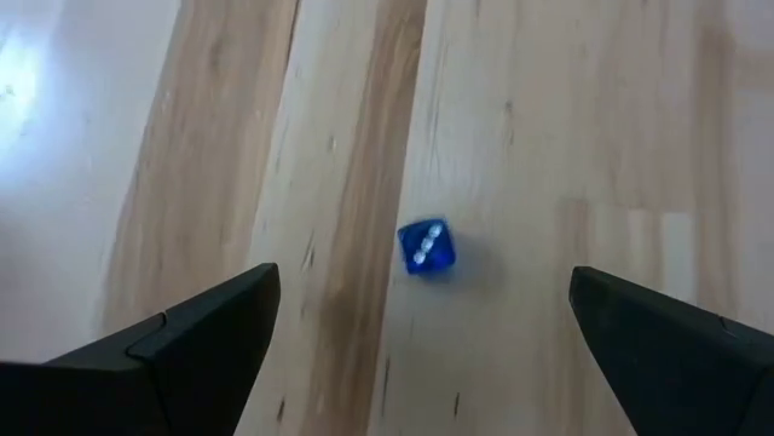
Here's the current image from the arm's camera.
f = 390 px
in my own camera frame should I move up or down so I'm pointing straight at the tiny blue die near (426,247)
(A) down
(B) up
(B)

